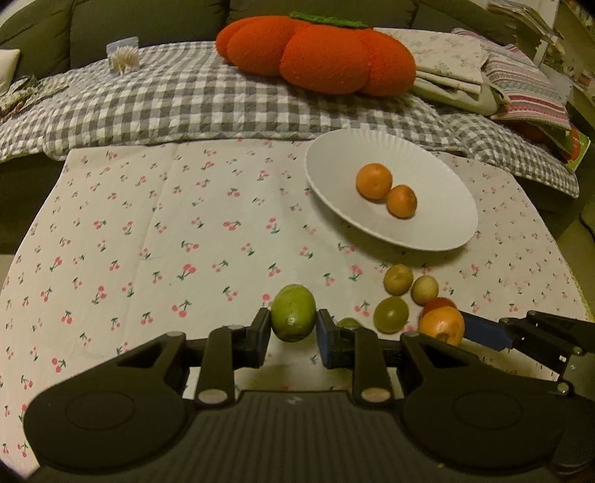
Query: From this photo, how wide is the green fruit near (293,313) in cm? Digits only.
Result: 2.4
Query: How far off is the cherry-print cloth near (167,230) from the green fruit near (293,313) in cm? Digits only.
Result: 17.5
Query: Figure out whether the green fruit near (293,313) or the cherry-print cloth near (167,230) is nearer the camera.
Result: green fruit
